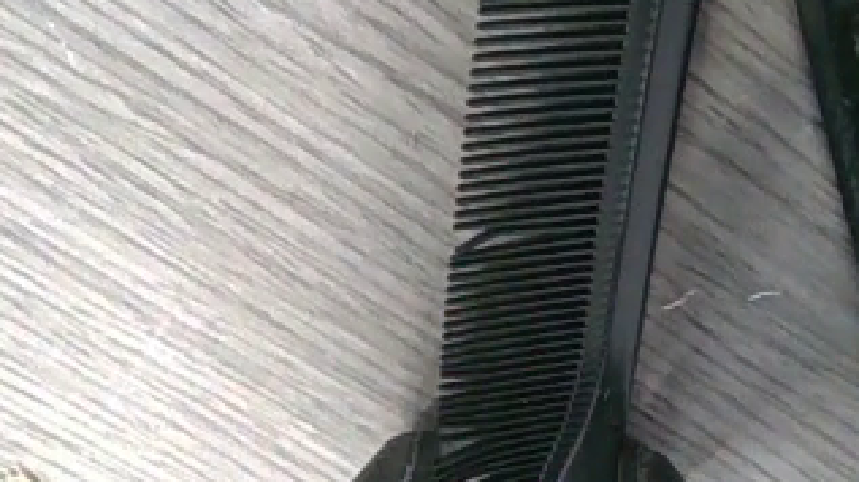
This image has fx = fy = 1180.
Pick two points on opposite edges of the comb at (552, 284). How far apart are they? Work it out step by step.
Physical span ≈ 2.2 cm
Edge pixels: (452, 269), (642, 298)
Span in the image = √((642 − 452)² + (298 − 269)²) = 192 px
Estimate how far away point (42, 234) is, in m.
0.138
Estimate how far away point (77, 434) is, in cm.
15.7
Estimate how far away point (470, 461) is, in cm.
14.8
